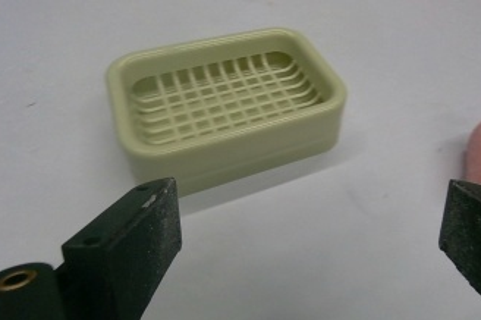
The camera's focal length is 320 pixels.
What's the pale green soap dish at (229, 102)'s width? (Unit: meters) Maybe 0.119 meters.
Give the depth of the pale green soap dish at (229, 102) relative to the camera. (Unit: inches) 7.3 inches, roughly.
